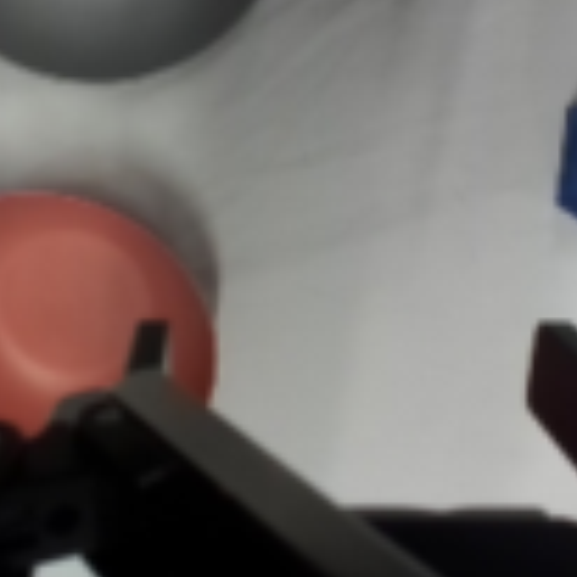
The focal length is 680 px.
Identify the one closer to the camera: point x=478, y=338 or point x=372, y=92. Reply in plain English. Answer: Measured from the camera, the closer of point x=478, y=338 and point x=372, y=92 is point x=372, y=92.
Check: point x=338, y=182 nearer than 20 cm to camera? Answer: no
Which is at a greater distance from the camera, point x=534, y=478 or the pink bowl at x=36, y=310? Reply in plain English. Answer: Ranking point x=534, y=478 and the pink bowl at x=36, y=310 by depth, the farther comes out as point x=534, y=478.
